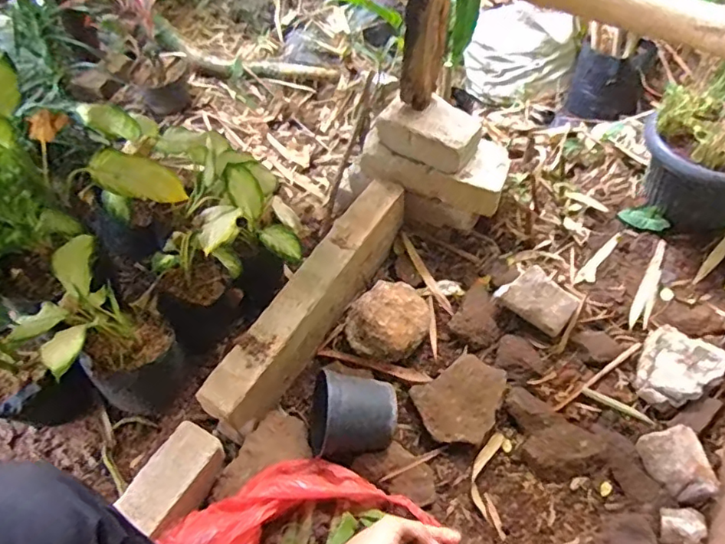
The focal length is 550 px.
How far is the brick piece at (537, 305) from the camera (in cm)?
110.3
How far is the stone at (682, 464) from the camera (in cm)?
90.1
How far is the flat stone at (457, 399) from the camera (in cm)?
100.4
